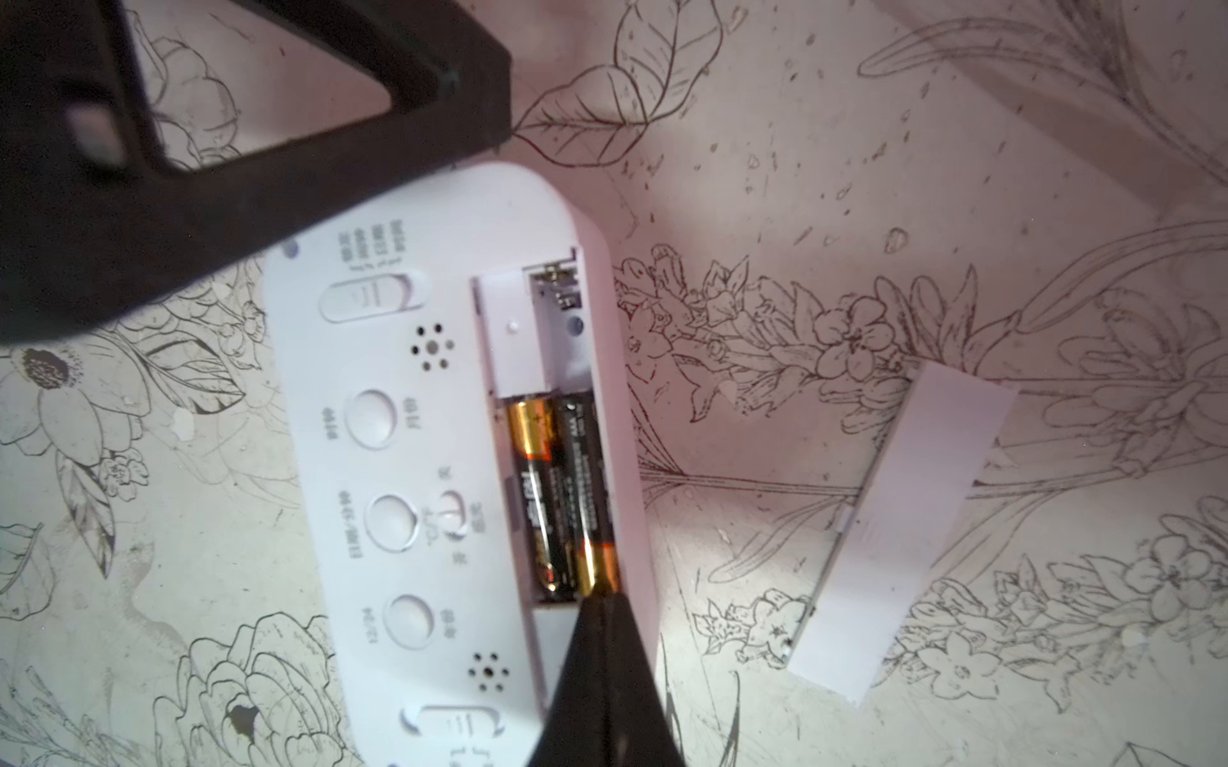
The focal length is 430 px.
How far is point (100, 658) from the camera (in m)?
0.185
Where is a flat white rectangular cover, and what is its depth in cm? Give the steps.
Location: (903, 525)
Edges: (825, 688), (970, 375)
Span in pixels = √((970 − 825)² + (688 − 375)²) = 345 px
True span ≈ 9.5 cm
Depth = focal length × true span ÷ span in pixels = 430 × 9.5 ÷ 345 = 11.8 cm
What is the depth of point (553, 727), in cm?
6.2
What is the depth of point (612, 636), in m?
0.080
